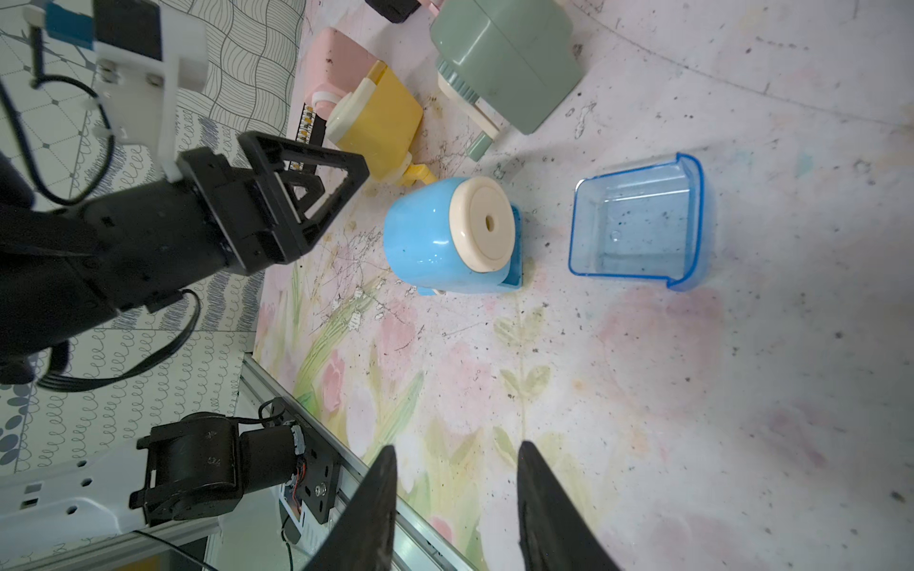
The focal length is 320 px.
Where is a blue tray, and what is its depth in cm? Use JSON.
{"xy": [637, 227], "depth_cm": 17.8}
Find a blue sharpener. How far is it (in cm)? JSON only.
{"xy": [434, 237], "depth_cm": 16.9}
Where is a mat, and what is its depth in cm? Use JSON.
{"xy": [643, 395], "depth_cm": 16.6}
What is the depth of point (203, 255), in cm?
18.2
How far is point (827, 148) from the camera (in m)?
0.132
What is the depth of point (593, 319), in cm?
18.8
